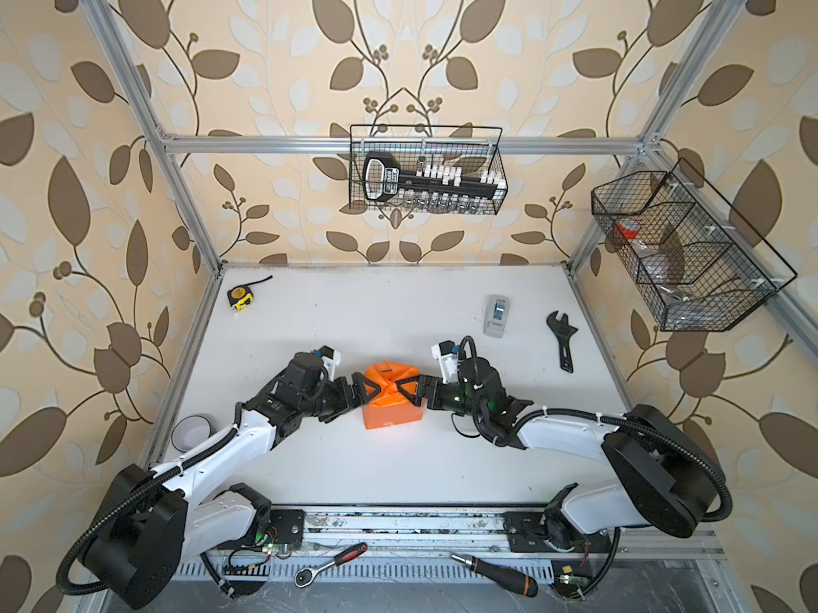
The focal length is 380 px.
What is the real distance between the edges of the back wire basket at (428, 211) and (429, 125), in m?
0.217
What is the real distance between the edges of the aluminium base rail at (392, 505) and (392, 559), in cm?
9.2
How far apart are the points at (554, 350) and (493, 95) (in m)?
0.671
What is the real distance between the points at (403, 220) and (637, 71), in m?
0.627
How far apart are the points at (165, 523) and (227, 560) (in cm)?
41.8
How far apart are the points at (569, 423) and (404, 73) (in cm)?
76.4
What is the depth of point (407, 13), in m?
0.741
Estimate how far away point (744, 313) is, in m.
0.653
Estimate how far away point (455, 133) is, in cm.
92.2
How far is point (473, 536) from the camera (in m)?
0.761
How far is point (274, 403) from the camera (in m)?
0.627
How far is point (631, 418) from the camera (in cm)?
49.0
